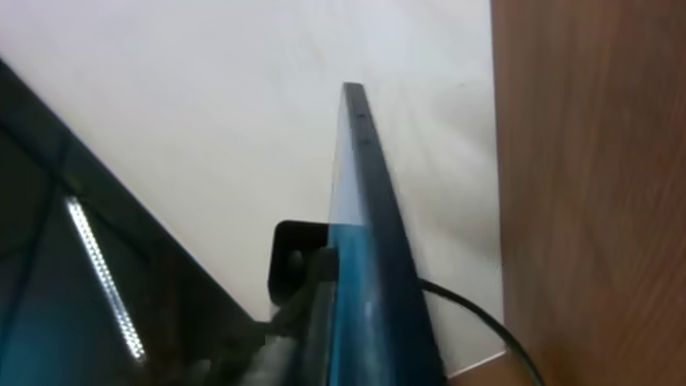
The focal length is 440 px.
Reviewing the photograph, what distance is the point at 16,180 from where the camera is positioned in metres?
2.10

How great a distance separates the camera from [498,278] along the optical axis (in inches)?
30.01

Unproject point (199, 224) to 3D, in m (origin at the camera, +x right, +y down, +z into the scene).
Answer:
(-0.160, 0.035, 0.494)

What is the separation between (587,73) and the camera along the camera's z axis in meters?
0.31

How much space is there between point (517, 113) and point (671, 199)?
191 millimetres

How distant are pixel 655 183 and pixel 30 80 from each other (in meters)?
0.46

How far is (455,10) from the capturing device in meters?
0.40

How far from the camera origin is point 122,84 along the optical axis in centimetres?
36.4

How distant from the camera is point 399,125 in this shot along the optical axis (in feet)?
1.54

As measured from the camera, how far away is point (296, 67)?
1.296 feet

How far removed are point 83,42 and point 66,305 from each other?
237.6 cm

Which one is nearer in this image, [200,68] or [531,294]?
[200,68]

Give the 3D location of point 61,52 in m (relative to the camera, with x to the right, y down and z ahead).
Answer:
(-0.214, -0.107, 0.335)

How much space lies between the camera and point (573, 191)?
39.8cm

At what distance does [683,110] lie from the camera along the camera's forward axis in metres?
0.24

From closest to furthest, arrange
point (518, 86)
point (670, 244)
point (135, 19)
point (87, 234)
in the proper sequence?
point (670, 244), point (135, 19), point (518, 86), point (87, 234)

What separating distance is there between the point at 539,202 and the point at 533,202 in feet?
0.06

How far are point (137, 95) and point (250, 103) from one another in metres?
0.10

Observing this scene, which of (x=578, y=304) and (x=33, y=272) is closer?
(x=578, y=304)

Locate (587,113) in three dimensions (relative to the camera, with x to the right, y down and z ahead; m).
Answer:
(0.184, -0.060, 0.326)

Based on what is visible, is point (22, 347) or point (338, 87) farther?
point (22, 347)

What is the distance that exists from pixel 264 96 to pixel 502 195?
353mm

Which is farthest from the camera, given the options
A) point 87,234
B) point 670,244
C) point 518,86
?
point 87,234
